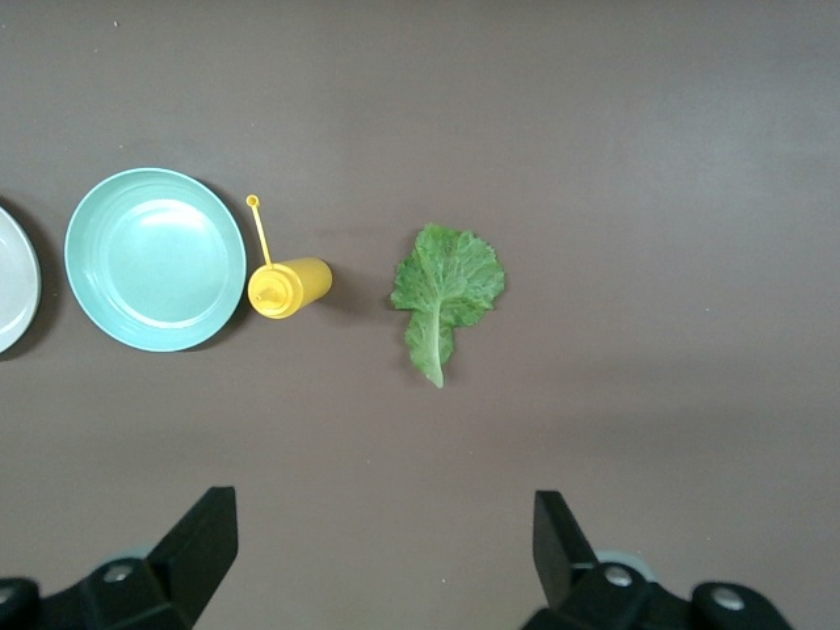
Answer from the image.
To approach the green lettuce leaf from its side facing toward the gripper, should you come in from the left or right, in the camera's view?
(A) right
(B) left
(B)
If a tool must reach the green lettuce leaf from the side not facing the yellow squeeze bottle located at [281, 288], is that left or right, from the camera's view?
(A) right
(B) left
(A)
